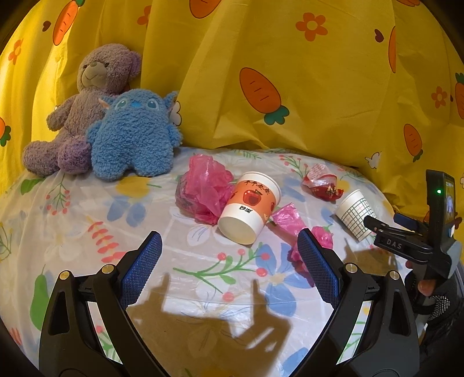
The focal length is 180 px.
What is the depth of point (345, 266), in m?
0.067
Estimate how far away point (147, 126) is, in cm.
28.4
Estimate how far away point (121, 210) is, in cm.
23.1
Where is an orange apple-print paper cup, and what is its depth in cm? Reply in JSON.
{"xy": [249, 207], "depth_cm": 20.5}
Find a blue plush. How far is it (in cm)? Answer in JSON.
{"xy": [135, 132], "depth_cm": 27.2}
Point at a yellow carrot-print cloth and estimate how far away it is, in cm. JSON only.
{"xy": [290, 72], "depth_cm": 33.5}
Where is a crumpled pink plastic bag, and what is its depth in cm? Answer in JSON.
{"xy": [204, 188], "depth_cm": 21.1}
